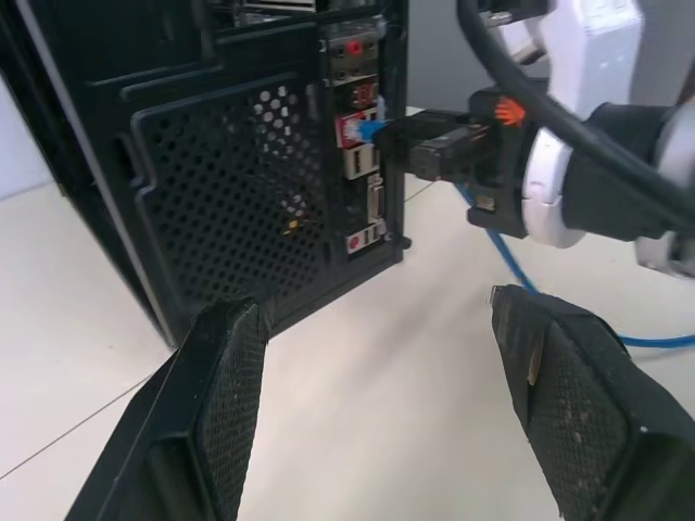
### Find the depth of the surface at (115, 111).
17.5 centimeters.

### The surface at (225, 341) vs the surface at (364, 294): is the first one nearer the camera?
Yes.

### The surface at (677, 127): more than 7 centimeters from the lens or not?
Yes.

